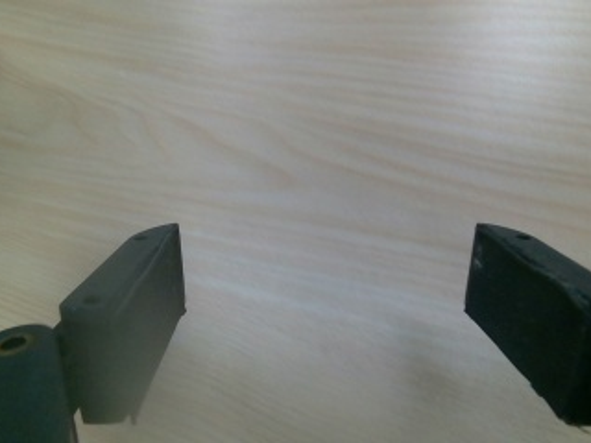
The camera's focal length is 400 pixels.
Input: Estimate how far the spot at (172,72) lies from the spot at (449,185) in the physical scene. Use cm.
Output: Roughly 14.6 cm in a straight line.
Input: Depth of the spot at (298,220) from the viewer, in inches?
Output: Close to 6.4 in.
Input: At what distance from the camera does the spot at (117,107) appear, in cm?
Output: It's 19.7 cm away.
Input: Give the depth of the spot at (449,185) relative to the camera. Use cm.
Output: Estimated at 16.4 cm.
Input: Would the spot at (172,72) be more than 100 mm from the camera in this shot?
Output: yes
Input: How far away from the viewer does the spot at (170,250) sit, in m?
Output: Maybe 0.091 m.
